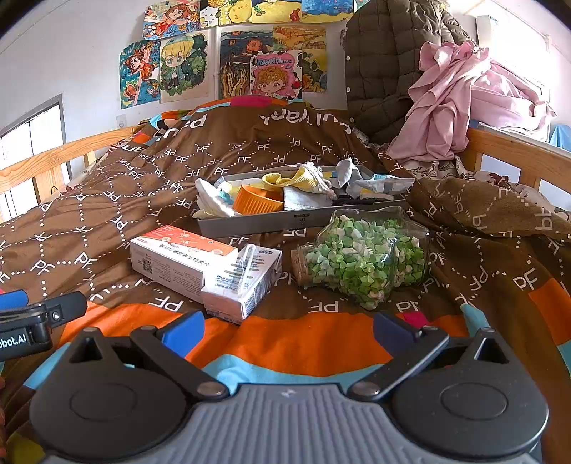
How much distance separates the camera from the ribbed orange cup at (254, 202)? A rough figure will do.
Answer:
Roughly 39 centimetres.
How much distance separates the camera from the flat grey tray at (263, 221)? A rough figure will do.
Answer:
Roughly 41 centimetres.
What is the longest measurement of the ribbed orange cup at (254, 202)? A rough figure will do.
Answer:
8 centimetres or so.
